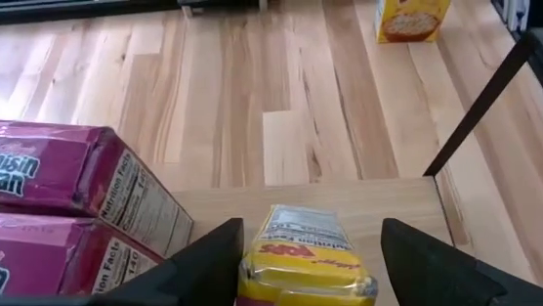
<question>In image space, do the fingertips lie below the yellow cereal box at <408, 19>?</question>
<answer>Yes</answer>
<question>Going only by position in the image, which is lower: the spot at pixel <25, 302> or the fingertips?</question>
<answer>The spot at pixel <25, 302></answer>
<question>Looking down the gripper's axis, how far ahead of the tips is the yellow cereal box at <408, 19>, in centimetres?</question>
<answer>30.8 centimetres</answer>
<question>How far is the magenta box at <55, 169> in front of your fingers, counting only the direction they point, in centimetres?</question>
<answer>2.5 centimetres</answer>
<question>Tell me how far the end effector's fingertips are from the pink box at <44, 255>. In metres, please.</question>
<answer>0.098 metres</answer>
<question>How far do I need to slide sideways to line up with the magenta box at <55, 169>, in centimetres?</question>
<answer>10.6 centimetres to the left</answer>
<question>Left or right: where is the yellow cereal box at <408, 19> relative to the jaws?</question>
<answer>Right</answer>
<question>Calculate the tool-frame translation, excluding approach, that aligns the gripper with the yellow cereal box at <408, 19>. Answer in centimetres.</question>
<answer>12.8 centimetres to the right and 10.5 centimetres up</answer>
